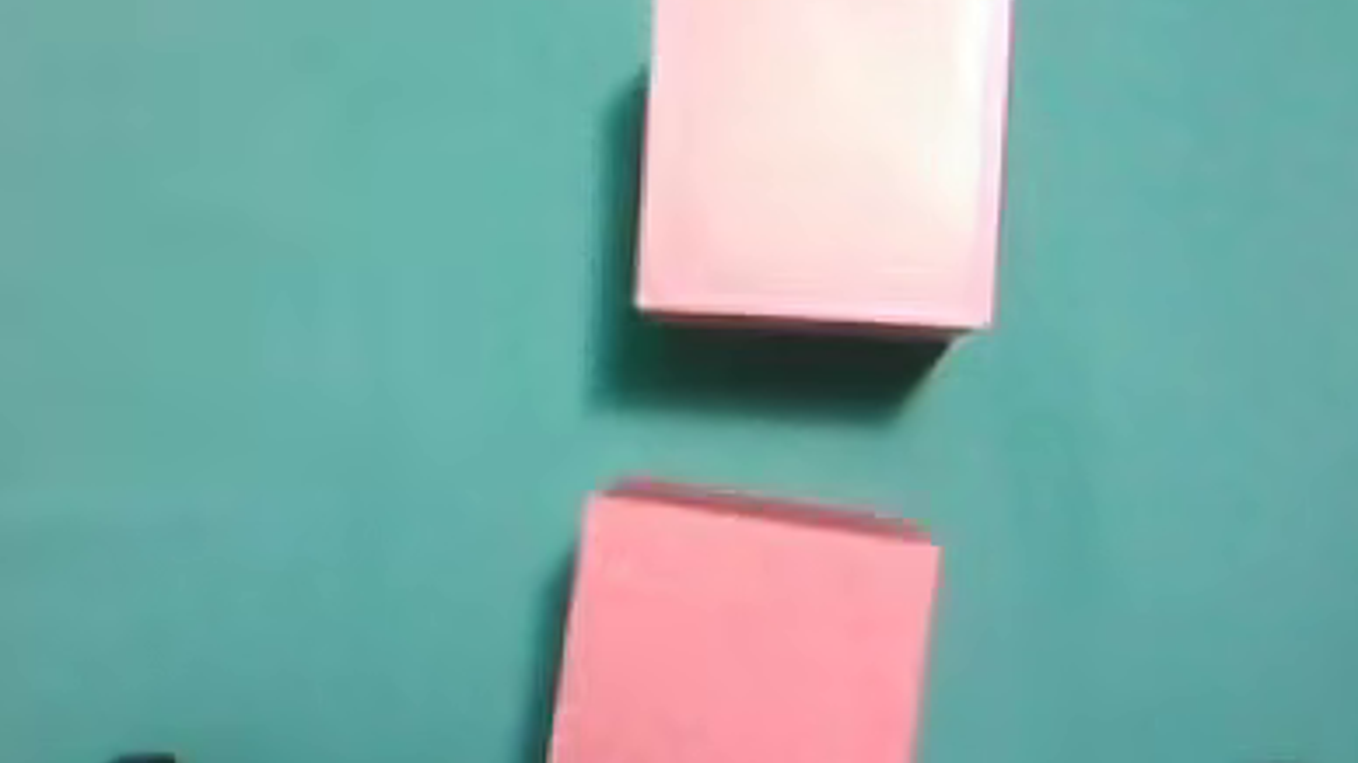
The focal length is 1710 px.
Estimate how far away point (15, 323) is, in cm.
18.4
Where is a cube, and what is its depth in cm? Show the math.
Position in the image: (740, 691)
Edge pixels: (557, 668), (917, 718)
Apparent size = √((917 - 557)² + (718 - 668)²) = 363 px
True size ≈ 3.1 cm
Depth = focal length × true size / apparent size = 1710 × 3.1 / 363 = 14.6 cm
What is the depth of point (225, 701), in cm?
18.1
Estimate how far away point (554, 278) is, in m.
0.180
